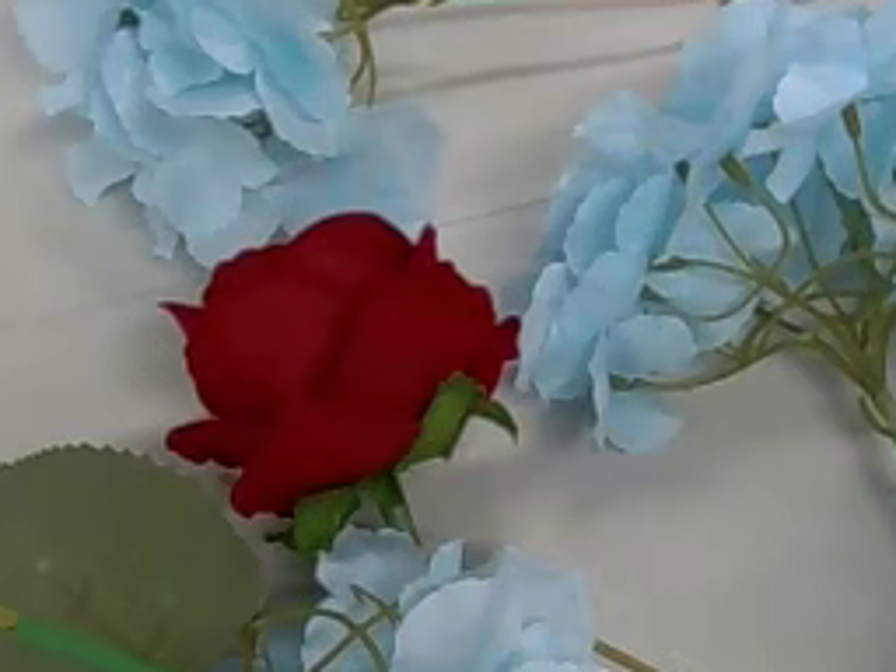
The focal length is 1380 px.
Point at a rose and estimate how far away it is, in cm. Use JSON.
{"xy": [327, 355], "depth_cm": 31.7}
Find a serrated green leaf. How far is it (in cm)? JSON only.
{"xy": [124, 547], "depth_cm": 33.5}
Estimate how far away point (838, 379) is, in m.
0.380
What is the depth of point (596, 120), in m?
0.338
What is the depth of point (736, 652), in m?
0.354
